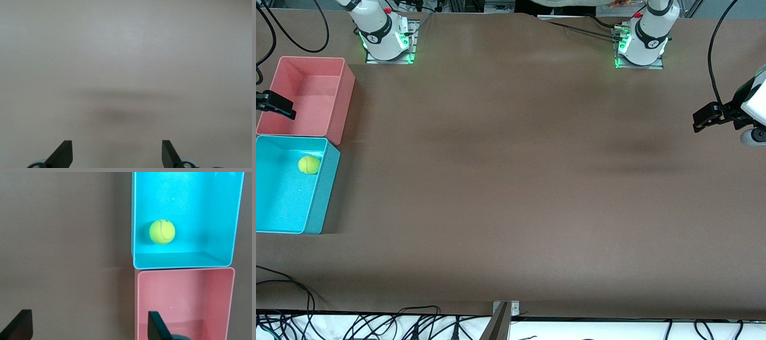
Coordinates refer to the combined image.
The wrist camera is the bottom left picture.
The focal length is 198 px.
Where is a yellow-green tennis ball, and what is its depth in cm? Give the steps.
Position in the image: (162, 231)
Endpoints: (149, 231), (175, 231)
Apparent size = 175 - 149 = 26 px
True size ≈ 6.4 cm
Distance from the camera = focal length × true size / apparent size = 198 × 6.4 / 26 = 48.7 cm
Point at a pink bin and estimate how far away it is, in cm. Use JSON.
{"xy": [185, 304], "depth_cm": 60.2}
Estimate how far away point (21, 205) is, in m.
0.529
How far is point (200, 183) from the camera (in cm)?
52.6
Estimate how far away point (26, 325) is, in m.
0.140
